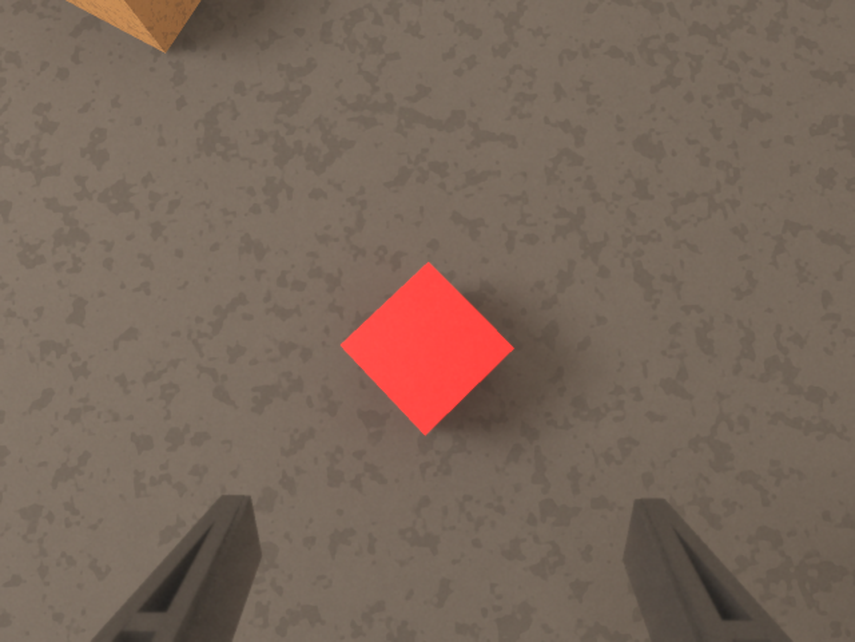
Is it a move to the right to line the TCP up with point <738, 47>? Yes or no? Yes.
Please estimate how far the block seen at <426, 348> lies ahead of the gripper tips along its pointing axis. 8.3cm.
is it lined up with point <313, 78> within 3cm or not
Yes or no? No.
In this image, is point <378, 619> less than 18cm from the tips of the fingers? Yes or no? Yes.
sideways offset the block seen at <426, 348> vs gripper 0.4cm to the left to line up with the block seen at <426, 348>.
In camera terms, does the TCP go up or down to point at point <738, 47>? I'd say up.
